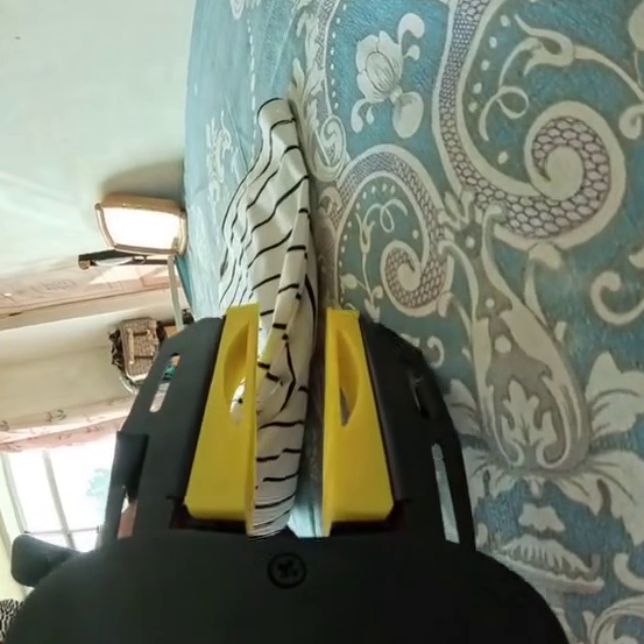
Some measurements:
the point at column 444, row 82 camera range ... 4.1 inches
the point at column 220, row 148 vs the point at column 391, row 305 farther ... the point at column 220, row 148
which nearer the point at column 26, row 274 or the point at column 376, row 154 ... the point at column 376, row 154
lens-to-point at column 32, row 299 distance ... 77.4 inches
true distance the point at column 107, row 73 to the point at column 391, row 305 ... 40.2 inches
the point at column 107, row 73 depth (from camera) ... 24.4 inches
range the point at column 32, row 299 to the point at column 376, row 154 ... 116.8 inches
